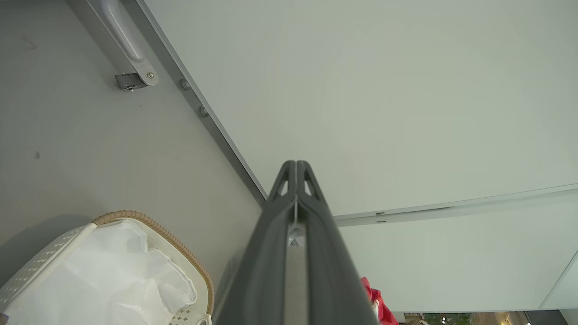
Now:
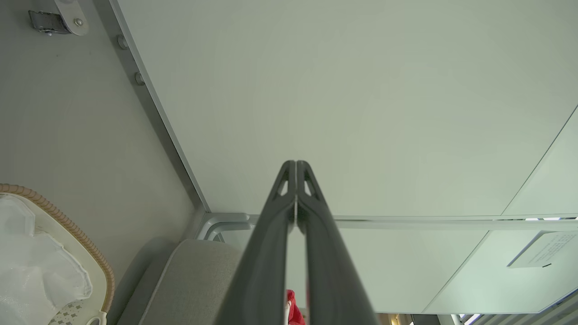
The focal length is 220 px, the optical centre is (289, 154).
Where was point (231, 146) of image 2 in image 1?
[291, 154]
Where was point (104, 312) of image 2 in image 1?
[208, 315]
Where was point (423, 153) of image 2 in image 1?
[505, 118]
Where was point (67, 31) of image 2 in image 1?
[144, 84]
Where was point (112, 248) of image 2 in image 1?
[206, 260]
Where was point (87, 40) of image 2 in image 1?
[159, 89]
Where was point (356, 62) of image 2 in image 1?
[401, 39]
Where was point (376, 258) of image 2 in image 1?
[471, 250]
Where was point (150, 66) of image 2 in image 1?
[209, 98]
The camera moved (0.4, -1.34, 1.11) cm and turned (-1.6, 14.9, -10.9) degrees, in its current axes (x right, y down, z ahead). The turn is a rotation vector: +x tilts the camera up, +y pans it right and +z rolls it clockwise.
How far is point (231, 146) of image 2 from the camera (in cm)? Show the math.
Match in image 1: (291, 154)
Lens distortion: small
Corrected for the turn = (291, 154) rotated by (1.6, -14.9, 10.9) degrees = (234, 143)
Parallax in x = 234 − 231 = 3 px, too small to triangulate
Estimated depth ≈ 68.7 cm
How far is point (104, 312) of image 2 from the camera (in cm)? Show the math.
Match in image 1: (208, 315)
Lens distortion: too large to triangulate
Estimated depth ≈ 37.0 cm
